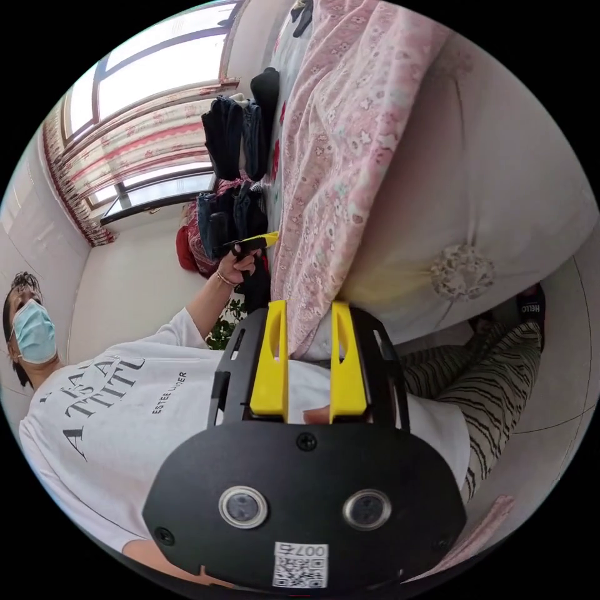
If I'm looking through this camera, how far away is the spot at (230, 200)? Reply in plain English.
The spot at (230, 200) sits 2.6 ft from the camera.

i need the depth for the spot at (154, 282)
Reply in plain English.
Relative to the camera, the spot at (154, 282) sits at a depth of 4.7 ft.

Is the spot at (187, 263) or the spot at (292, 435) the nearer one? Reply in plain English.
Of the spot at (187, 263) and the spot at (292, 435), nearest the camera position is the spot at (292, 435).

